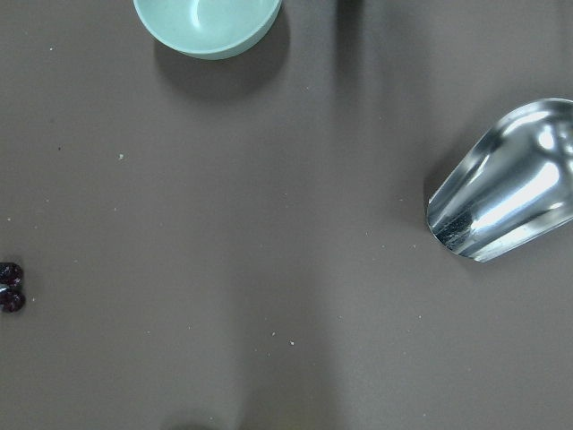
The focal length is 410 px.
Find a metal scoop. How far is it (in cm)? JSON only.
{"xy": [510, 184], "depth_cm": 33.8}
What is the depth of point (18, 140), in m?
0.427
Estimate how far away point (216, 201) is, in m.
0.397
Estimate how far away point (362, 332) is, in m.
0.375
